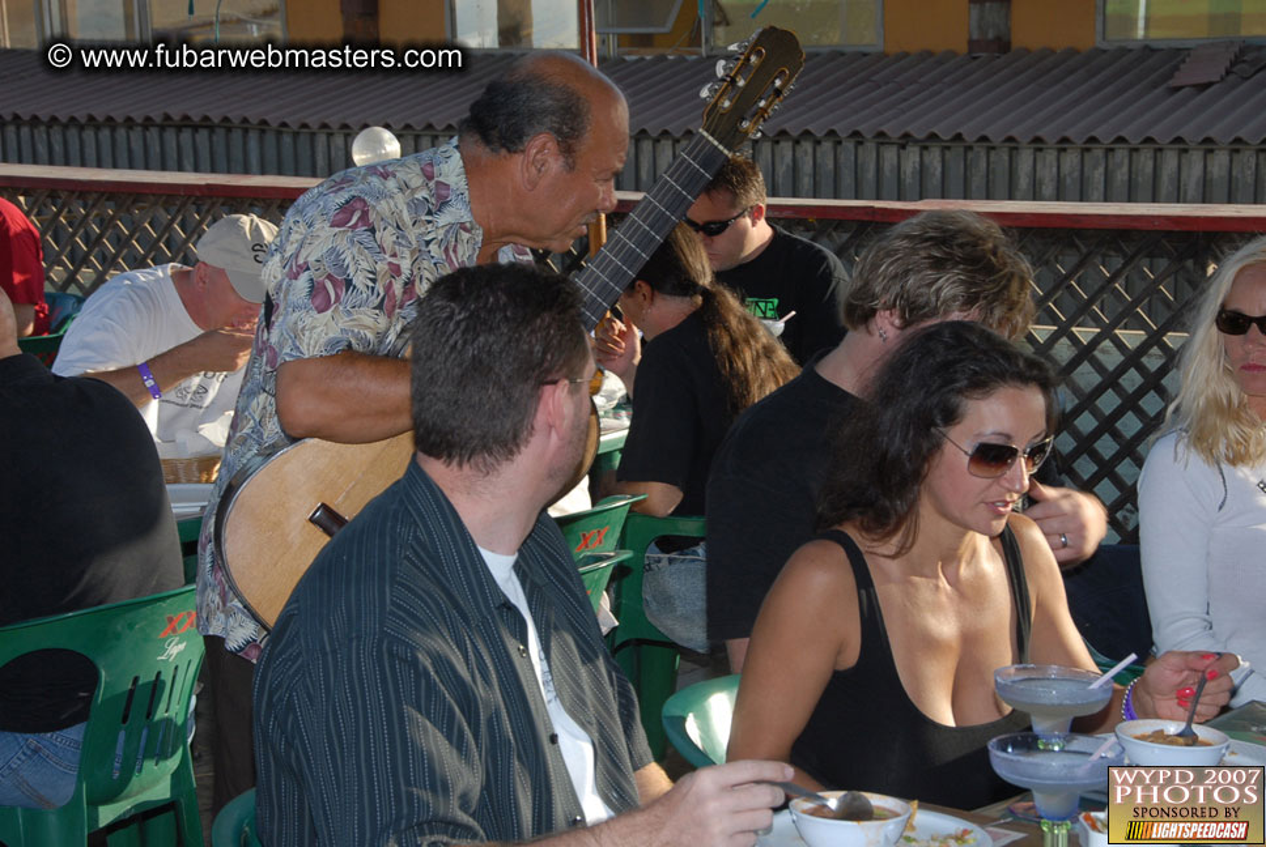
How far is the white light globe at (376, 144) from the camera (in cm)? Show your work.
Edge pixels: (350, 148), (401, 148)
Real size ≈ 25.2 cm
Apparent size = 401 - 350 = 51 px
Focal length ≈ 1490 px
Depth = focal length * real size / apparent size = 1490 * 25.2 / 51 = 736.2 cm
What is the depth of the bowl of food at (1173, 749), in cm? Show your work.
Edge pixels: (1116, 739), (1230, 739)
Real size ≈ 14.0 cm
Apparent size = 1230 - 1116 = 114 px
Depth = focal length * real size / apparent size = 1490 * 14.0 / 114 = 183.0 cm
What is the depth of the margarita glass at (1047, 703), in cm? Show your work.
Edge pixels: (996, 692), (1112, 692)
Real size ≈ 14.9 cm
Apparent size = 1112 - 996 = 116 px
Depth = focal length * real size / apparent size = 1490 * 14.9 / 116 = 191.4 cm
